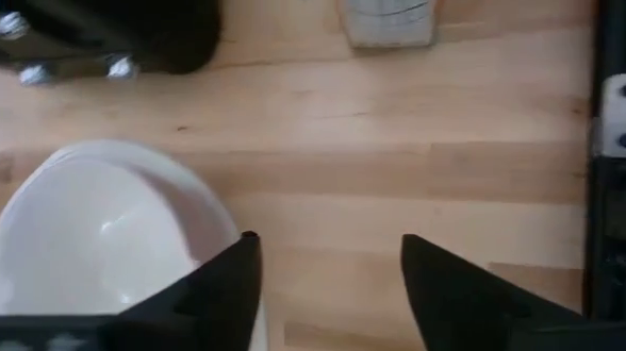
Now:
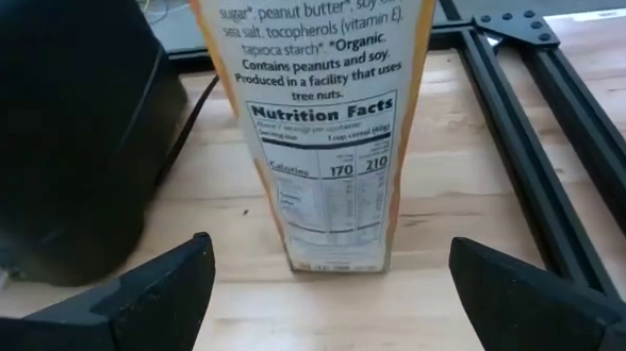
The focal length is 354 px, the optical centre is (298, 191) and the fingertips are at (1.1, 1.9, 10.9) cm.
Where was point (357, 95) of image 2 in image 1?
out of view
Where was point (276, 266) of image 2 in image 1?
[337, 46]
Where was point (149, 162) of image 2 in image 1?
out of view
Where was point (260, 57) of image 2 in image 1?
out of view
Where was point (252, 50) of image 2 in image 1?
out of view
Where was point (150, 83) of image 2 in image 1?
out of view
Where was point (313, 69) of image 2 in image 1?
out of view
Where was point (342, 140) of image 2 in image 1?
out of view
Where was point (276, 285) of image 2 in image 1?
[337, 62]
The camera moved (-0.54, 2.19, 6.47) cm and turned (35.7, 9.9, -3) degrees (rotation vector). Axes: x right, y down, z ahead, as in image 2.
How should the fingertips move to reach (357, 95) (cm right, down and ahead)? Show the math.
Same point in image 1: out of view, so can't triangulate
Depth ≈ 14.0 cm
Right of the camera = (x - centre x) × depth / focal length = (357 - 298) × 14.0 / 354 = 2.3 cm
Down from the camera = (y - centre y) × depth / focal length = (95 - 191) × 14.0 / 354 = -3.8 cm
From the fingertips = (right, down, depth) - fingertips = (2.3, -3.8, 14.0) - (1.1, 1.9, 10.9) = (1.2, -5.7, 3.1) cm
Between the fingers? no
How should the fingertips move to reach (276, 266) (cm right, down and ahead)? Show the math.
Same point in image 1: (337, 46)
Lens distortion: small, but the point shifts too little to triangulate reliably
Depth ≈ 26.6 cm
Right of the camera = (x - centre x) × depth / focal length = (276 - 298) × 26.6 / 354 = -1.7 cm
Down from the camera = (y - centre y) × depth / focal length = (266 - 191) × 26.6 / 354 = 5.6 cm
From the fingertips = (right, down, depth) - fingertips = (-1.7, 5.6, 26.6) - (1.1, 1.9, 10.9) = (-2.8, 3.7, 15.7) cm
Between the fingers? no
